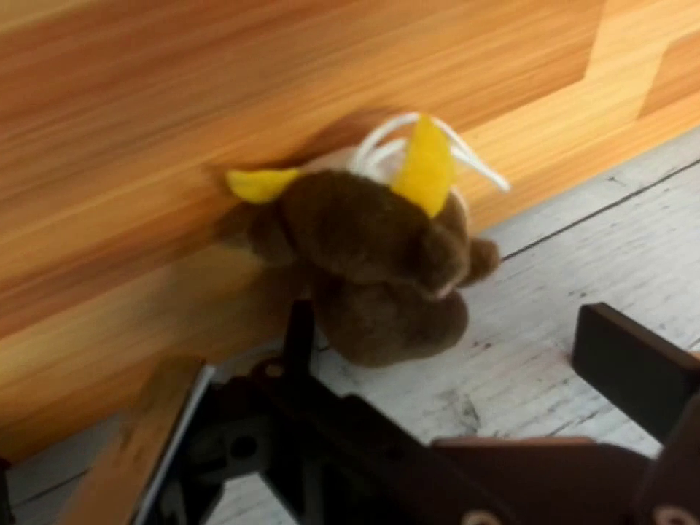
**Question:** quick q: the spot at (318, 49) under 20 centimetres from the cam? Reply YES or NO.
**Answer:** YES.

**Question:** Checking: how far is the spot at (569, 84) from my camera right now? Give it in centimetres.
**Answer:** Depth: 14.4 centimetres.

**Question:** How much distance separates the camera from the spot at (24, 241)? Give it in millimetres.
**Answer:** 107 millimetres.

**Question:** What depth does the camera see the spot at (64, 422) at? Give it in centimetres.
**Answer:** Looks like 14.9 centimetres.

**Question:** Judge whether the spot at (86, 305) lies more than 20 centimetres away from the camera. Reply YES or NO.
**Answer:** NO.

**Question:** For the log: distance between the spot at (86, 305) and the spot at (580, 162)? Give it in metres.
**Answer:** About 0.152 metres, straight-line.

